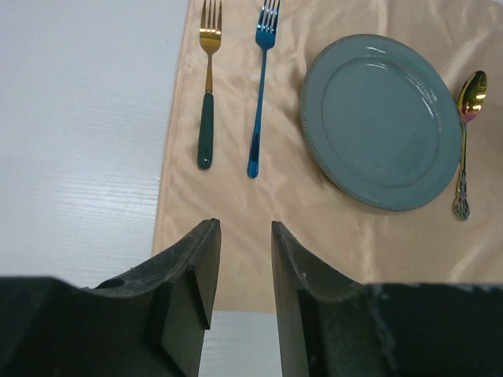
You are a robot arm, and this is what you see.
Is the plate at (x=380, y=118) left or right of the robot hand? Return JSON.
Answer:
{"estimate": "right"}
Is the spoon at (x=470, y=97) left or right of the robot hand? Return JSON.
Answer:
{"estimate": "right"}
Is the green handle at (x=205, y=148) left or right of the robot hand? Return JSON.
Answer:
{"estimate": "left"}
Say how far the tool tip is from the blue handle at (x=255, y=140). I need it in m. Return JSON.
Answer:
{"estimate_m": 0.194}
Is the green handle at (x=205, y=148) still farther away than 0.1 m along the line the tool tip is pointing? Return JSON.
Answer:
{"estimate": true}
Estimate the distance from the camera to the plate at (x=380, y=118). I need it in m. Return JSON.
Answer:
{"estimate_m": 0.374}
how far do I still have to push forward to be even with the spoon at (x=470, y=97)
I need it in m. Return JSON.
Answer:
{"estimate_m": 0.275}
